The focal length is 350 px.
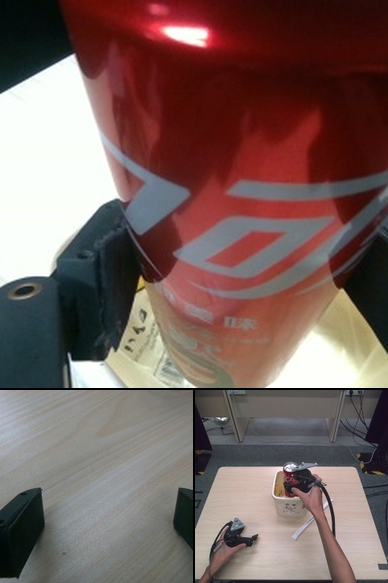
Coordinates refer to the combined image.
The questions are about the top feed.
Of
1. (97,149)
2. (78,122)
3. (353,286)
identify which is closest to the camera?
(353,286)

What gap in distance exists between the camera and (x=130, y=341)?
9.82 inches

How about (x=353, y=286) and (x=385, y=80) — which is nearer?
(x=385, y=80)

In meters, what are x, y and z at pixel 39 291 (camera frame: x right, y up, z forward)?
(-0.028, -0.018, 0.065)

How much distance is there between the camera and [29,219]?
339mm

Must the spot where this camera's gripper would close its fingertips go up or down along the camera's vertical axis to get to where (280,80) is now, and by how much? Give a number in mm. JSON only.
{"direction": "up", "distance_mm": 18}

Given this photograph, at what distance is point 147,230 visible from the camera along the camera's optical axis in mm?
64

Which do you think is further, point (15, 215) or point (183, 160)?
point (15, 215)

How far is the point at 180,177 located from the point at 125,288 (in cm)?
4.8

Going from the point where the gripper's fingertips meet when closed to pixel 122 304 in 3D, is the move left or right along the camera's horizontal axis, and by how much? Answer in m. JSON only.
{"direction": "left", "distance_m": 0.030}

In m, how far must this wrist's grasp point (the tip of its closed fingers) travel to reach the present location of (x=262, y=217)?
0.062

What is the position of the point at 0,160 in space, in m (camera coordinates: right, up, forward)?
(-0.209, 0.036, 0.387)

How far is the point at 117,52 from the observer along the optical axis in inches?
1.62

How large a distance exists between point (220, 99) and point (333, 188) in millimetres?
20

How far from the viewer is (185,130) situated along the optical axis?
1.70 inches

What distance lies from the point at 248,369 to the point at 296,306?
32 millimetres

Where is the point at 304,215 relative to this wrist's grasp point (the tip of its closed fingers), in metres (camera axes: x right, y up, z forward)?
(0.003, 0.003, -0.062)

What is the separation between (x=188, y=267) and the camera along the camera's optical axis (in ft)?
0.210

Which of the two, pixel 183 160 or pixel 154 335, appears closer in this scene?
pixel 183 160

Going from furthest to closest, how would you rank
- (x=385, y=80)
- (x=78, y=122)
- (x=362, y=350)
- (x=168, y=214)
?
1. (x=78, y=122)
2. (x=362, y=350)
3. (x=168, y=214)
4. (x=385, y=80)

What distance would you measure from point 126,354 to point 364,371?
169 mm

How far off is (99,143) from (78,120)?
5.0 centimetres

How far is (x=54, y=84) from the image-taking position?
0.467 meters

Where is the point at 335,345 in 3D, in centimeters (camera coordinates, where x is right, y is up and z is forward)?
(10.4, -11.1, 25.4)

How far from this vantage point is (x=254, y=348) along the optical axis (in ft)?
0.272

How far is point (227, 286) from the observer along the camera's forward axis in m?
0.065
